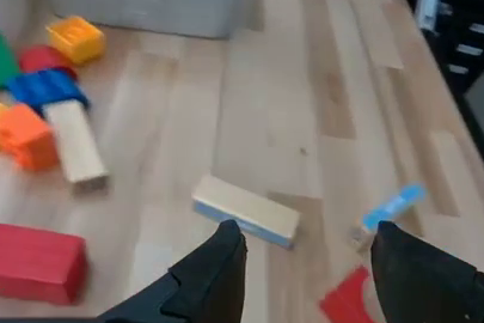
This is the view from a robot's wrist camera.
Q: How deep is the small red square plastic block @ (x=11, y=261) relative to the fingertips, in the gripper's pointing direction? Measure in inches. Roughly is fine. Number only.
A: 3
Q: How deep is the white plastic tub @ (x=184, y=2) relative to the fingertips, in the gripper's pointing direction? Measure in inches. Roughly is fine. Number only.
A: 12
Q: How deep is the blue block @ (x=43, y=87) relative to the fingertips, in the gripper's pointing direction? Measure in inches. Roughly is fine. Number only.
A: 8
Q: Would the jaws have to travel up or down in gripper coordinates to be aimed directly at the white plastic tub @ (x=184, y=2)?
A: up
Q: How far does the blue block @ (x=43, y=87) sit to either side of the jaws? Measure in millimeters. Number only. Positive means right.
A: -181
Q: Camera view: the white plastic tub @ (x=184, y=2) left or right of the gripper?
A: left
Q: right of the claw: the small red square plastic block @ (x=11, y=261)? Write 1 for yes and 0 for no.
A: 0
